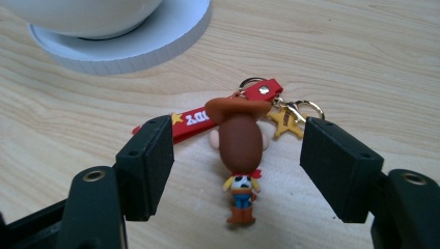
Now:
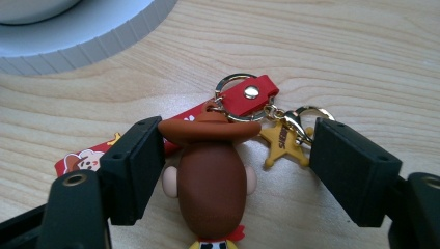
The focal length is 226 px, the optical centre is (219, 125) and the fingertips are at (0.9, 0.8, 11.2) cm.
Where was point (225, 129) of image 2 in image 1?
[250, 103]
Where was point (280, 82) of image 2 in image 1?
[283, 85]
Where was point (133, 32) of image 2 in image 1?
[178, 48]
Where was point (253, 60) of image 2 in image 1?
[264, 70]
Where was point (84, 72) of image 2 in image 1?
[142, 73]
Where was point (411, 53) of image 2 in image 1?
[375, 68]
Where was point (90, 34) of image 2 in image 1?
[150, 48]
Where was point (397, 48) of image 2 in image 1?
[366, 64]
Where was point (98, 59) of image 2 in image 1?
[152, 65]
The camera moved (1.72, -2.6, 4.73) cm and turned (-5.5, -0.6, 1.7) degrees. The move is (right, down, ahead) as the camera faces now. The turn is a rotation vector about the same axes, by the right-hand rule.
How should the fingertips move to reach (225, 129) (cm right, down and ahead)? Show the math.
Same point in image 1: (250, 103)
Lens distortion: small
Without the rotation = (250, 103) rotated by (5.5, 0.6, -1.7) degrees = (252, 80)
Shift in y = 80 - 129 = -49 px
Pixels from centre = 80 - 125 = -45 px
Depth = (focal length · move down - pixels from centre · move ahead) / shift = (226 · (-2.6) - (-45) · 4.73) / (-49) = (-587.6 - (-212.85)) / (-49) = -374.75 / (-49) = 7.6 cm
Right of the camera = (x - centre x) · depth / focal length = (225 - 219) · 7.6 / 226 = 0.2 cm
Down from the camera = (y - centre y) · depth / focal length = (129 - 125) · 7.6 / 226 = 0.1 cm
Offset = (right, down, depth) - fingertips = (0.2, 0.1, 7.6) - (0.9, 0.8, 11.2) = (-0.7, -0.7, -3.6) cm
If I closed now, would that point be between the fingertips? maybe
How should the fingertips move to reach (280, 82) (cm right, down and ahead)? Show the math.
Same point in image 1: (283, 85)
Lens distortion: small
Without the rotation = (283, 85) rotated by (5.5, 0.6, -1.7) degrees = (285, 60)
Shift in y = 60 - 82 = -22 px
Pixels from centre = 60 - 125 = -65 px
Depth = (focal length · move down - pixels from centre · move ahead) / shift = (226 · (-2.6) - (-65) · 4.73) / (-22) = (-587.6 - (-307.45)) / (-22) = -280.15 / (-22) = 12.7 cm
Right of the camera = (x - centre x) · depth / focal length = (280 - 219) · 12.7 / 226 = 3.4 cm
Down from the camera = (y - centre y) · depth / focal length = (82 - 125) · 12.7 / 226 = -2.4 cm
Offset = (right, down, depth) - fingertips = (3.4, -2.4, 12.7) - (0.9, 0.8, 11.2) = (2.5, -3.2, 1.5) cm
If I closed now, would that point be between the fingertips? no
